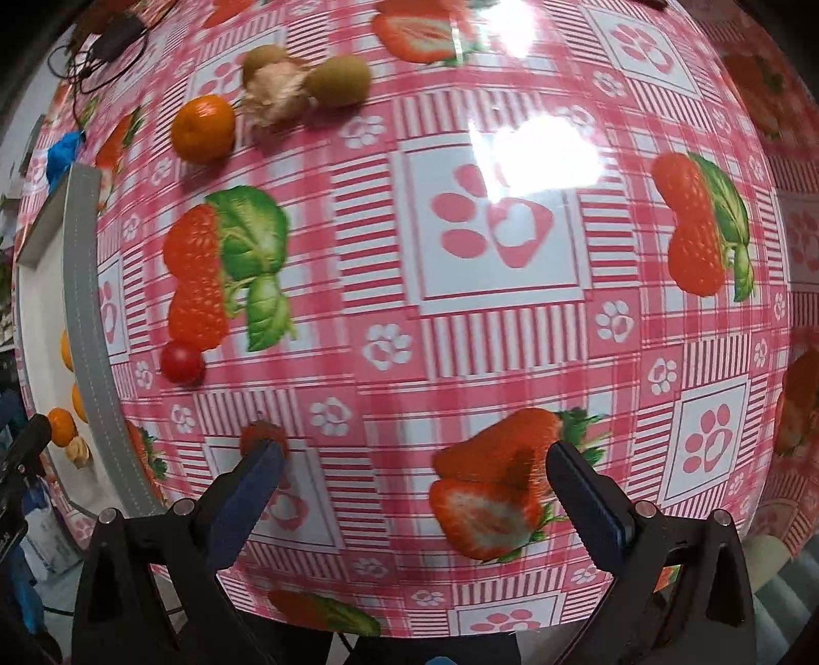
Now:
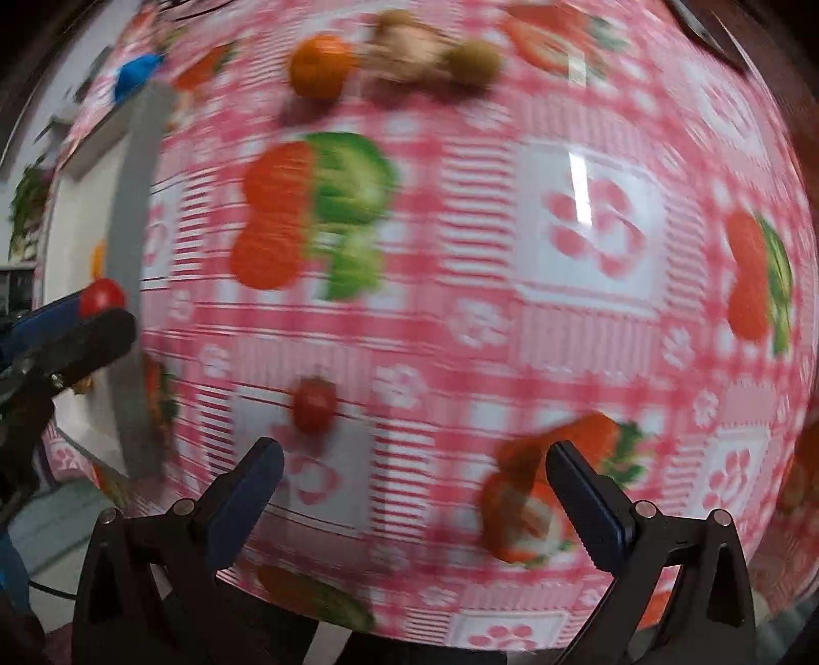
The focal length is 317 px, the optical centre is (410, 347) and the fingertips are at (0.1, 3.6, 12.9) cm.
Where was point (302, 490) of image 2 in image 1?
[280, 519]
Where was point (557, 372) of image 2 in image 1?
[477, 376]
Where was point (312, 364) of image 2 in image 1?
[255, 409]
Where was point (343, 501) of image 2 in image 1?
[316, 523]
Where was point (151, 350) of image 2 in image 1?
[131, 417]
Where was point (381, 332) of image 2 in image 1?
[304, 371]
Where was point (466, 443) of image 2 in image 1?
[403, 459]
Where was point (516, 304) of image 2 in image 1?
[421, 319]
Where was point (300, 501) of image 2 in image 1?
[282, 529]
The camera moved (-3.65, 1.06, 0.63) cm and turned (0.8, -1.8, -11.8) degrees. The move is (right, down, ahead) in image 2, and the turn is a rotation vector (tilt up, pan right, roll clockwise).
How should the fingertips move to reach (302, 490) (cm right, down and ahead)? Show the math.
In image 1: (280, 519)
Lens distortion: too large to triangulate
Depth ≈ 16.6 cm
Right of the camera ≈ -6.4 cm
Down from the camera ≈ 8.5 cm
Offset = (right, down, depth) − fingertips = (-6.4, 8.5, 16.6) − (0.1, 3.6, 12.9) = (-6.5, 4.9, 3.7) cm
Between the fingers? no
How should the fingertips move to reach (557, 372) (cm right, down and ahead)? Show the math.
In image 1: (477, 376)
Lens distortion: too large to triangulate
Depth ≈ 13.7 cm
Right of the camera ≈ 6.9 cm
Down from the camera ≈ 1.2 cm
Offset = (right, down, depth) − fingertips = (6.9, 1.2, 13.7) − (0.1, 3.6, 12.9) = (6.8, -2.4, 0.8) cm
Between the fingers? no
